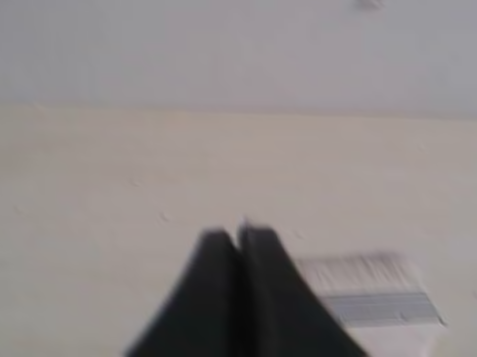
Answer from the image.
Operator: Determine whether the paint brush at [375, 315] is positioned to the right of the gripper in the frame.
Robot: Yes.
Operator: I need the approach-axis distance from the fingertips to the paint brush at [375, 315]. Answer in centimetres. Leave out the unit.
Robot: 25.3
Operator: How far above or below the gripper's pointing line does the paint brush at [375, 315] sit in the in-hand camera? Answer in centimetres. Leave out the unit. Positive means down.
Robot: +20.8
